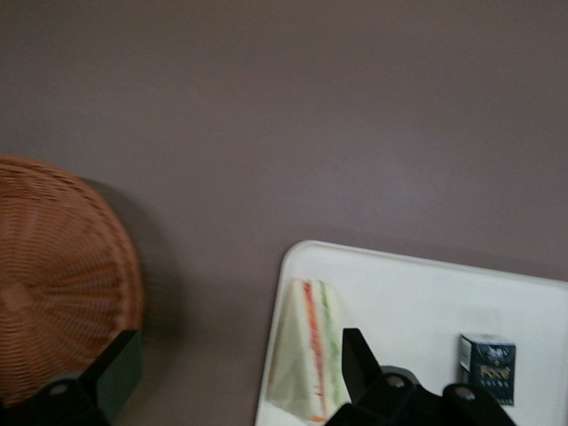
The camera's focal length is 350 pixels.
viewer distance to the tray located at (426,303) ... 40.7 cm.
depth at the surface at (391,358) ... 40.3 cm.
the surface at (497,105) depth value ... 41.9 cm.
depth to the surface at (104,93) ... 39.3 cm.
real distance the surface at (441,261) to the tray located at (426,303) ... 5.3 cm.
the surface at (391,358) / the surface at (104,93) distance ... 45.4 cm.
